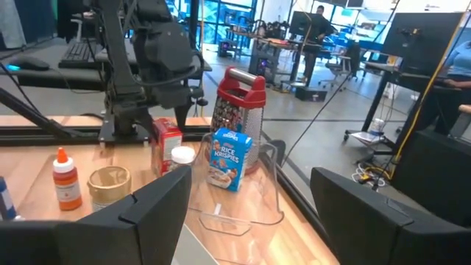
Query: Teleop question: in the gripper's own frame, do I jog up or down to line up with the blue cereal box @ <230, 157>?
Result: It's down in the gripper's frame.
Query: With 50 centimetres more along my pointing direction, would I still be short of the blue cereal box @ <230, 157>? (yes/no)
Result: No
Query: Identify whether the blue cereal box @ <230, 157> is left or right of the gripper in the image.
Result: My answer: left.
